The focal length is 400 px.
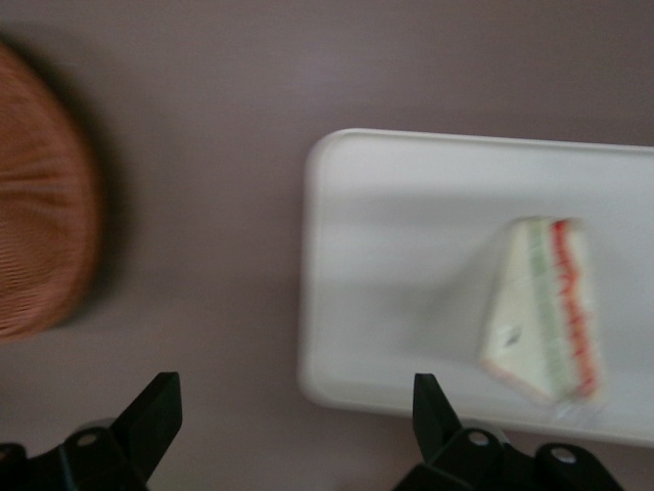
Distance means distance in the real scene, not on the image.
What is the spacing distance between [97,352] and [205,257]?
0.583 feet

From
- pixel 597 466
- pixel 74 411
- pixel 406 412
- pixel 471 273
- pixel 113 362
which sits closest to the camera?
pixel 597 466

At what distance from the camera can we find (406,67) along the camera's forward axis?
12.19 inches

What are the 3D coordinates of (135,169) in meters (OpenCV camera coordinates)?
(-0.178, -0.075, 0.361)

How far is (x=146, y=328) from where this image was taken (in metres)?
0.413

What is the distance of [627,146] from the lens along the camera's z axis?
1.001ft

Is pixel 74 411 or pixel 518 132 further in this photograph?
pixel 74 411

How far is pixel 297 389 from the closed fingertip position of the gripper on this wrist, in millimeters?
266

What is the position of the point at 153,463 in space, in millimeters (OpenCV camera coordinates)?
(-56, 68, 126)

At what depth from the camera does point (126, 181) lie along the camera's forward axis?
365 millimetres

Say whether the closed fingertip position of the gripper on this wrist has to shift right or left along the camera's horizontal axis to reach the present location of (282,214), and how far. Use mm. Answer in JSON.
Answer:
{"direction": "left", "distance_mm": 30}

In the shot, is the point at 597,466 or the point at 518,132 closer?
the point at 597,466

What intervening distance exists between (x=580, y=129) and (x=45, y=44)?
0.447m

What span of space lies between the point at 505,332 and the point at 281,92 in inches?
11.01

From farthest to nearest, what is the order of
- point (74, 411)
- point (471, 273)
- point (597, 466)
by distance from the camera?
point (74, 411), point (471, 273), point (597, 466)

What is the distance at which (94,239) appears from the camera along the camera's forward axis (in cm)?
33.4

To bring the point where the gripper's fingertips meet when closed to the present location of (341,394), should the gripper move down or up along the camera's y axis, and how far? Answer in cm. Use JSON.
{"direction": "down", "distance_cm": 9.4}

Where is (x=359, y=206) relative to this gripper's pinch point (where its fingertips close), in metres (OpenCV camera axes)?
(0.038, -0.091, 0.182)

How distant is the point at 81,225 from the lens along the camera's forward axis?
1.061 ft

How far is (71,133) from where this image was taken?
12.11 inches

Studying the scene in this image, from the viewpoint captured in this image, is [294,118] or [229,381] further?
[229,381]

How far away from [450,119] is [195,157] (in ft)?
0.720

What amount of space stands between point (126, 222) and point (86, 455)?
12.61 inches

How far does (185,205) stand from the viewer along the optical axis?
366mm

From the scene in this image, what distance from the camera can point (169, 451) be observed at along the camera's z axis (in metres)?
0.461

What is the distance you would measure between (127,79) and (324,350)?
0.303 meters

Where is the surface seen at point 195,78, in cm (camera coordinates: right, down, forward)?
(-11.3, -14.5, 33.2)
